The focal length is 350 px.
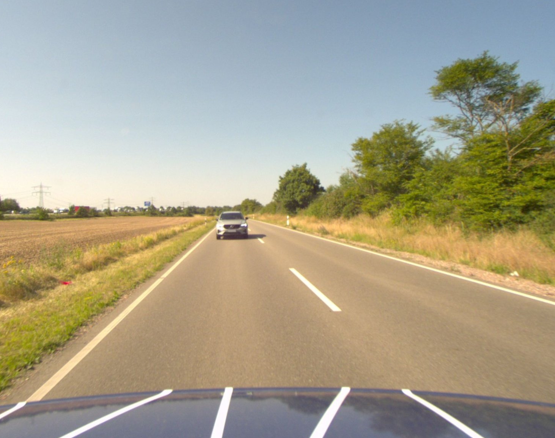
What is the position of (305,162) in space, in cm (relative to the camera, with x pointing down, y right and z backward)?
(-802, 359, -4989)

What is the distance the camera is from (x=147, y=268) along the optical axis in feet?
33.0

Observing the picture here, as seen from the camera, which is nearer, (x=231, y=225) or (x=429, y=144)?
(x=231, y=225)

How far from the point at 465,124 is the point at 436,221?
14.1 feet

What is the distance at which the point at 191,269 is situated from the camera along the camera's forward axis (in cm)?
1021

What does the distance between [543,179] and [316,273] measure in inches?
319

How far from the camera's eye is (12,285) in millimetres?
6041

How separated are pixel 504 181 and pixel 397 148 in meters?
9.51

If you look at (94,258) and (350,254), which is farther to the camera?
(350,254)

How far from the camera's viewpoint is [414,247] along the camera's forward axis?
13.2 m

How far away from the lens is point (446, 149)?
66.2 feet

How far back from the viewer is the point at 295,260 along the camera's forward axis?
38.6ft

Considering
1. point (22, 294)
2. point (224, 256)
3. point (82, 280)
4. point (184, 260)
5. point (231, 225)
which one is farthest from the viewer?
point (231, 225)

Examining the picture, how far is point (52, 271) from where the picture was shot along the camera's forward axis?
28.9 feet

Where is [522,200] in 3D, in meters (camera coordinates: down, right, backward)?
(-0.59, 7.54, -12.11)

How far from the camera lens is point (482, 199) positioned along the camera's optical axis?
42.2 feet

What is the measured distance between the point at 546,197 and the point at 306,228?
18.2 m

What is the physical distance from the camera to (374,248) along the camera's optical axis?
598 inches

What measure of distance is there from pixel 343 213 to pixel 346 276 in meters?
19.8

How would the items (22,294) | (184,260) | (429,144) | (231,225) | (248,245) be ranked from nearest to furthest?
(22,294)
(184,260)
(248,245)
(231,225)
(429,144)

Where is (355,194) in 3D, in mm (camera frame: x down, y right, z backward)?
(-1815, 5541, -26991)

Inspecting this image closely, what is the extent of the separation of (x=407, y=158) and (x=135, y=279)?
18.9 metres

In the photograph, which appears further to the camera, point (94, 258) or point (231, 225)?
point (231, 225)
